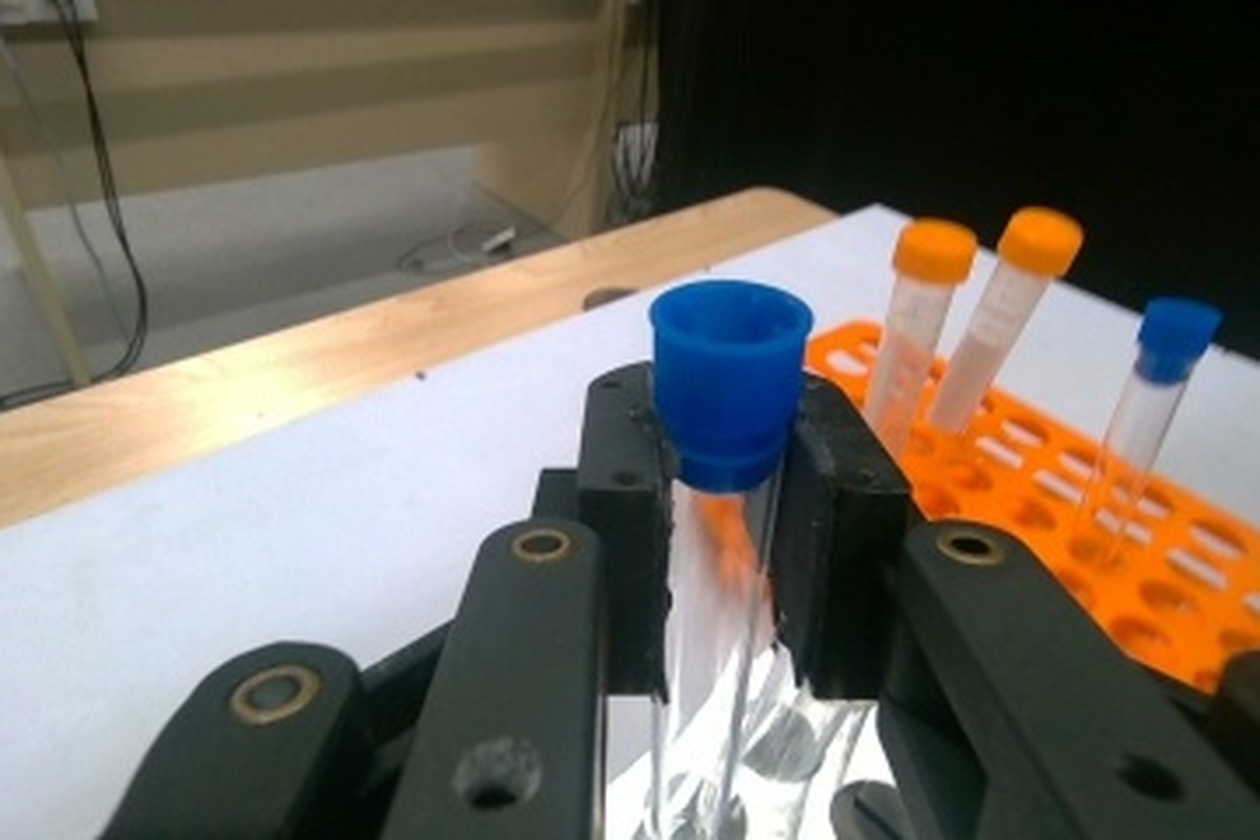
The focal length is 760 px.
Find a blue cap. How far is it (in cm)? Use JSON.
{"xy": [729, 323], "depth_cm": 9.1}
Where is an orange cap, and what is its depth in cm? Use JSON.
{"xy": [1041, 246], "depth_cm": 22.3}
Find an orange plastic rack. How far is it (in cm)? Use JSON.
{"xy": [1205, 589], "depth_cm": 22.6}
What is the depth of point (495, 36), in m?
1.543
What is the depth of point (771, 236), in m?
0.571
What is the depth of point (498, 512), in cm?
29.1
